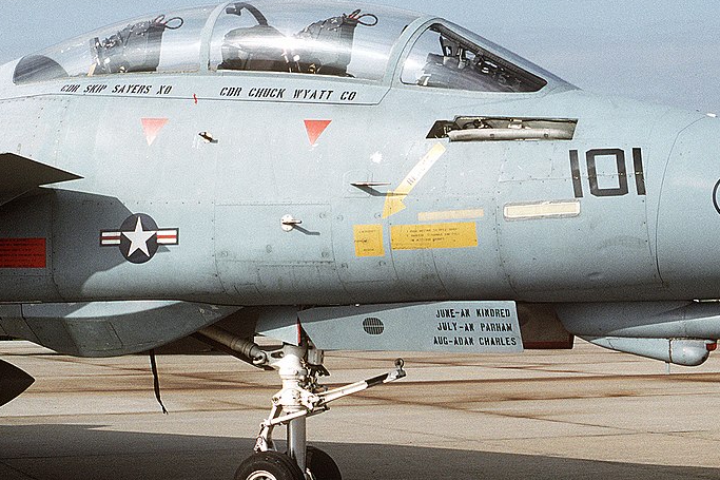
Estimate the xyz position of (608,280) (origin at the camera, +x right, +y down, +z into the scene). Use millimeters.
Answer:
(1224, 198, 6371)

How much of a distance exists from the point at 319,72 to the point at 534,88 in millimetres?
1211

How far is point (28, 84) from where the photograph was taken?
8008 mm

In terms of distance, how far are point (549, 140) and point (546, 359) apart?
72.7ft

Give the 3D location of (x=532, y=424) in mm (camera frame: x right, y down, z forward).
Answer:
(1827, 1950, 13734)

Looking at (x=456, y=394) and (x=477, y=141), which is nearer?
(x=477, y=141)

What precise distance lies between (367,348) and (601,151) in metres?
1.66

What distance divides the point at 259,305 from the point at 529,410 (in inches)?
347

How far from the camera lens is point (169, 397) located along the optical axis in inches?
733

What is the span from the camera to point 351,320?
705 centimetres

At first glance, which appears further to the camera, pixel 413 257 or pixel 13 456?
pixel 13 456

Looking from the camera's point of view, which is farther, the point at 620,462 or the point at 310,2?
the point at 620,462

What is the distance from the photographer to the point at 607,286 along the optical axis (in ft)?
21.0

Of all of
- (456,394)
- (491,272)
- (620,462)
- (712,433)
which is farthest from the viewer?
(456,394)

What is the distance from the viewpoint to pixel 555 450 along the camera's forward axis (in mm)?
11221

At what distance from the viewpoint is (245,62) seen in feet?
24.2

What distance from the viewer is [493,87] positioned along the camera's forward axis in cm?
686

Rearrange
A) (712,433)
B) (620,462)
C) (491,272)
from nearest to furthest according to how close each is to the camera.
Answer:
(491,272)
(620,462)
(712,433)

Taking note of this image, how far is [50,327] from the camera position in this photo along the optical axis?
747 centimetres

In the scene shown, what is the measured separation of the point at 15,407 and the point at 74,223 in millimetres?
9929

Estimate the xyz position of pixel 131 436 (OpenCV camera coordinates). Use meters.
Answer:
(-2.26, 1.95, 13.15)

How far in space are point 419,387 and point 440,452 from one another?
862cm

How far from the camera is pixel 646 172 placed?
6.26m
